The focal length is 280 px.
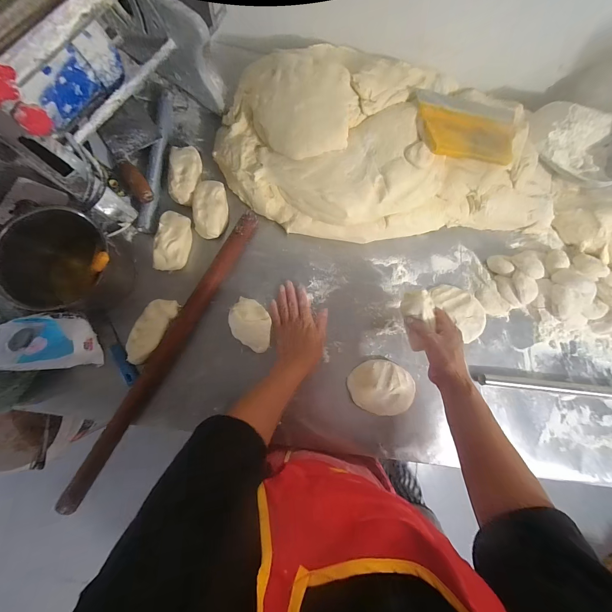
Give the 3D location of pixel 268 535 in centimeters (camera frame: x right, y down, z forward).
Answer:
(-2.9, 17.6, 21.5)

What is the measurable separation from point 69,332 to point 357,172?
1.726ft

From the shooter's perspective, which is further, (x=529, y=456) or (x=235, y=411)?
(x=529, y=456)

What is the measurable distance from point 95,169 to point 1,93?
0.732ft

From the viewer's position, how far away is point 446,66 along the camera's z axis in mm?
651

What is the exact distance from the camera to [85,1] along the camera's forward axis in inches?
12.00

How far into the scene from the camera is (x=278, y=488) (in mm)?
277

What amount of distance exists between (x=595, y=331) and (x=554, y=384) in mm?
138

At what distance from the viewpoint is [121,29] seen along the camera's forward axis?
0.512m

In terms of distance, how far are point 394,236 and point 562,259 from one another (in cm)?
32.6

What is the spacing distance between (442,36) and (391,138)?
0.365m

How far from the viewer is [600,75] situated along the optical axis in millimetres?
496

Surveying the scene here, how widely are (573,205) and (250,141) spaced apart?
0.626 metres

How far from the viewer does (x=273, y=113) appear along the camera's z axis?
478mm

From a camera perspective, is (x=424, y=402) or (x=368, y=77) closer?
(x=368, y=77)

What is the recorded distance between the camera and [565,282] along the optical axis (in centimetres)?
51.7

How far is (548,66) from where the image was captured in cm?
55.6

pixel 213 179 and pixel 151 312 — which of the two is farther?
pixel 213 179

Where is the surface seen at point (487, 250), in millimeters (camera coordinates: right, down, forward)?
(374, -114, 581)

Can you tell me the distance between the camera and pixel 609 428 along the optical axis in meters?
0.535

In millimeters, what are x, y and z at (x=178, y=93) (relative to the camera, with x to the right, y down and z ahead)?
(-259, -432, 574)
